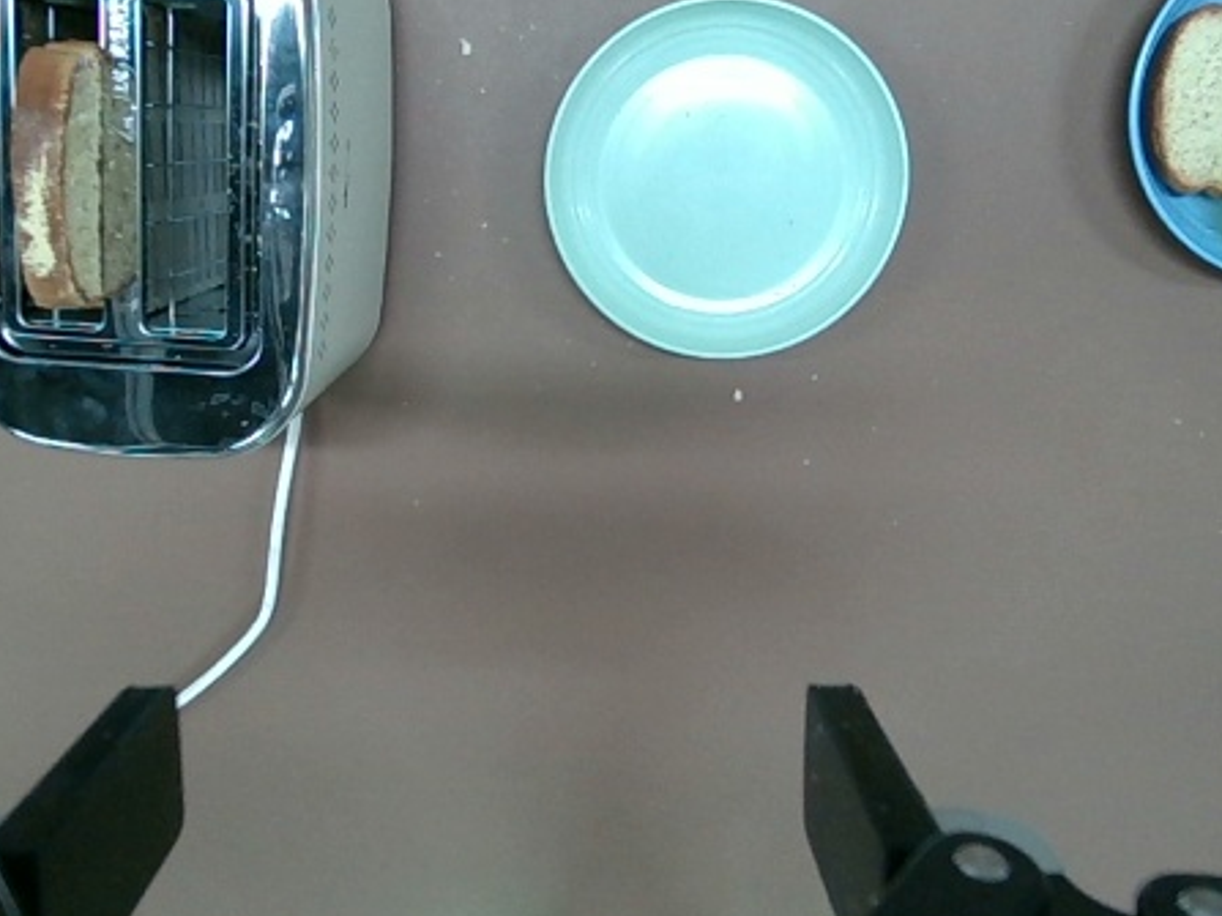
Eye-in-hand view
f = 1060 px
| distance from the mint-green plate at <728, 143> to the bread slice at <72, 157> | 0.343 metres. |
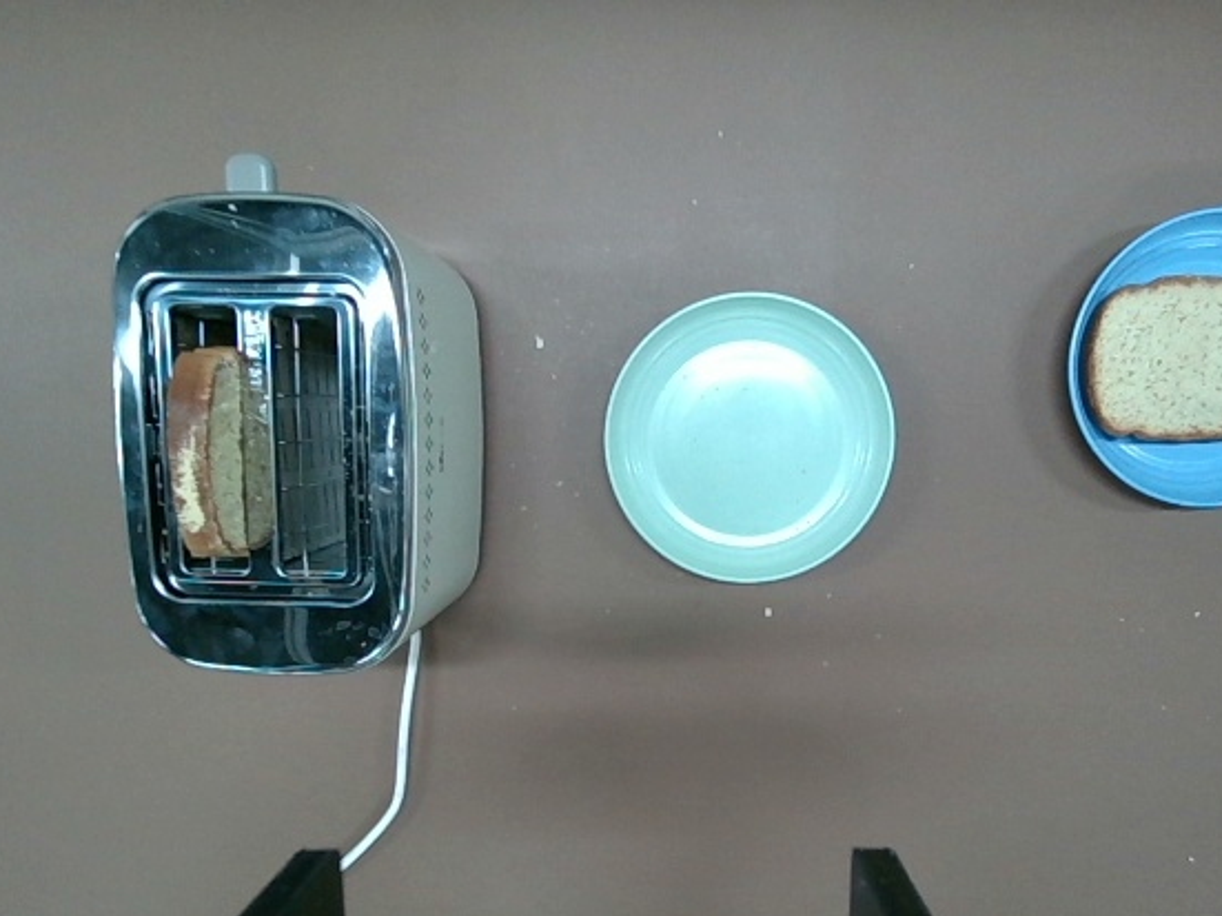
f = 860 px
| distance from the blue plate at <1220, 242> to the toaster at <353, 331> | 0.561 metres. |
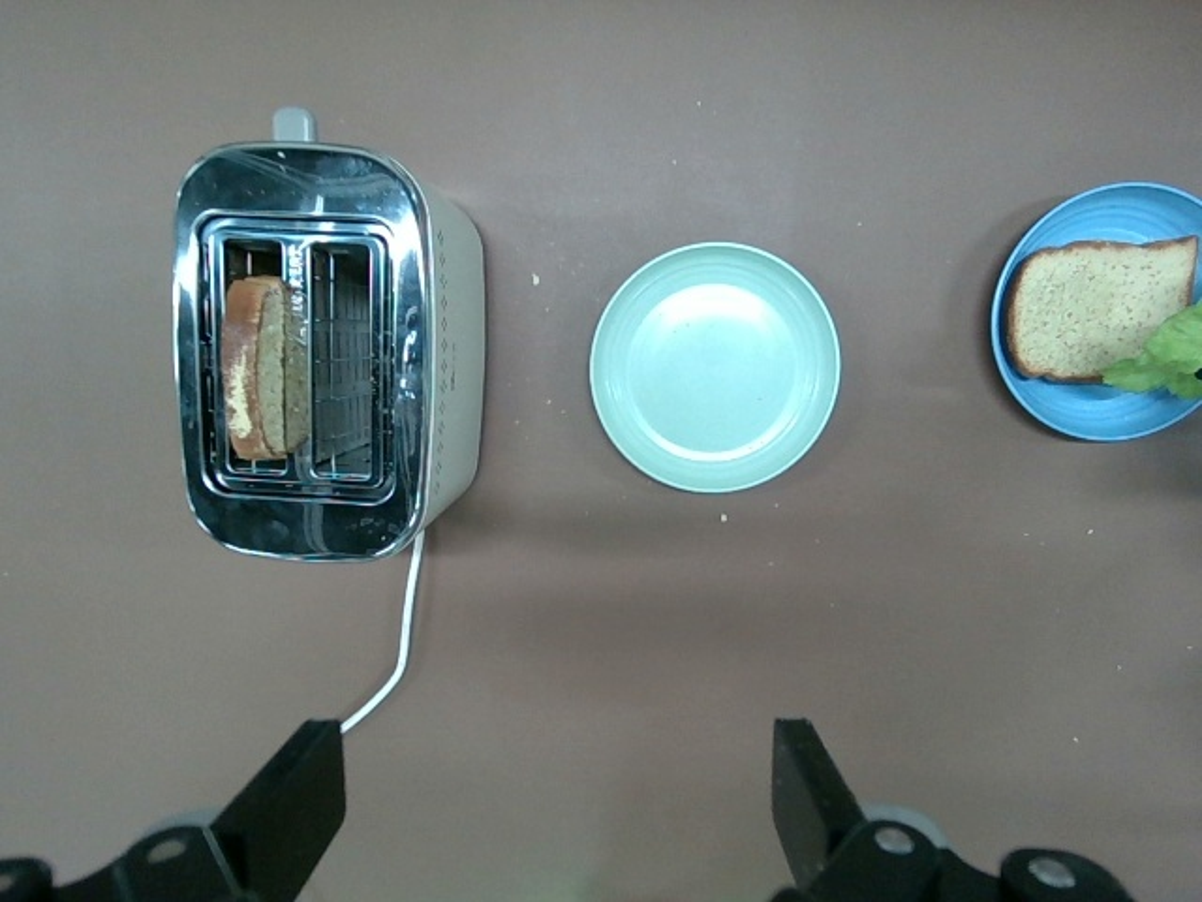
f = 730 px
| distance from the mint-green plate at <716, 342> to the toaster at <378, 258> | 0.283 metres. |
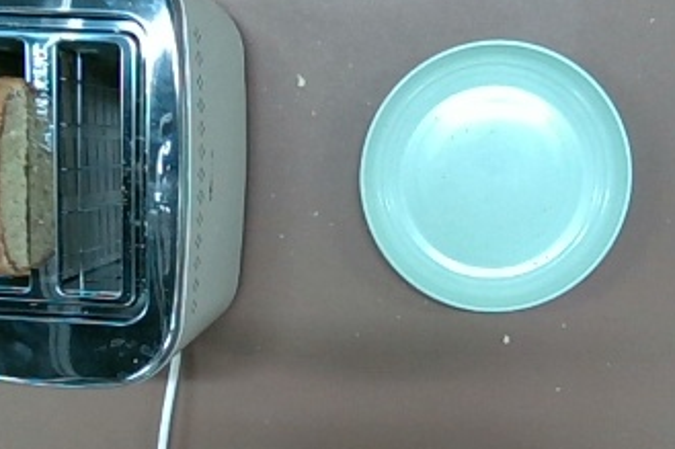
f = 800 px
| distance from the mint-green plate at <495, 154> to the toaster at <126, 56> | 0.284 metres. |
